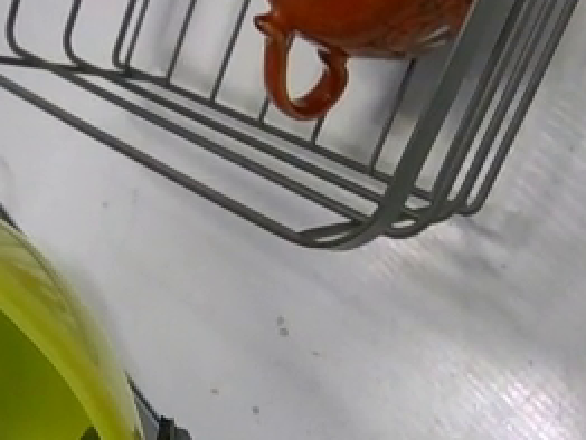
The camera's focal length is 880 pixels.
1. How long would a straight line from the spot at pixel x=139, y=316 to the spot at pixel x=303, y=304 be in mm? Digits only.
102
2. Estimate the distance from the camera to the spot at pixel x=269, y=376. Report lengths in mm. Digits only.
393
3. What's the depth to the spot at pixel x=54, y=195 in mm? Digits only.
495
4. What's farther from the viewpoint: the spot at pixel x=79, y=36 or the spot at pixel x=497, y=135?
spot at pixel x=79, y=36
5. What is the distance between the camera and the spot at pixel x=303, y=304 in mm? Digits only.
386
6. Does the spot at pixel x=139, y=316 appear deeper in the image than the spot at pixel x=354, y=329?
yes
